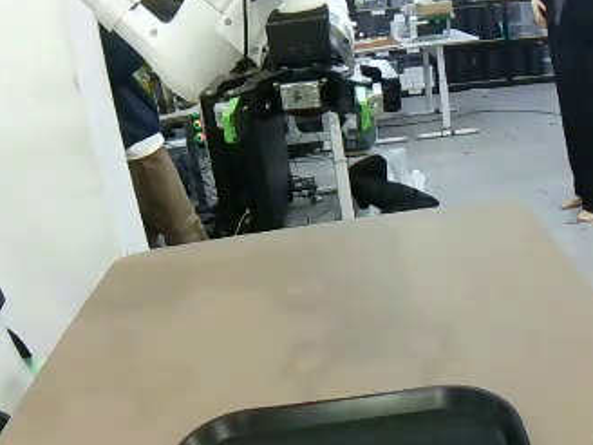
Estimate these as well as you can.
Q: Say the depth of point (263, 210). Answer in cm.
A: Roughly 316.0 cm from the viewpoint.
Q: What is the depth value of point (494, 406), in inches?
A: About 17.7 in.
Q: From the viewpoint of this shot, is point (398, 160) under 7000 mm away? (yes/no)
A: yes
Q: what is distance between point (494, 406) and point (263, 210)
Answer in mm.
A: Just about 2734 mm.
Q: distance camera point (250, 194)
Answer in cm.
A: The depth is 315.3 cm.
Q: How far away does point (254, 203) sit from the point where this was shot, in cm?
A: It's roughly 315.6 cm from the lens.
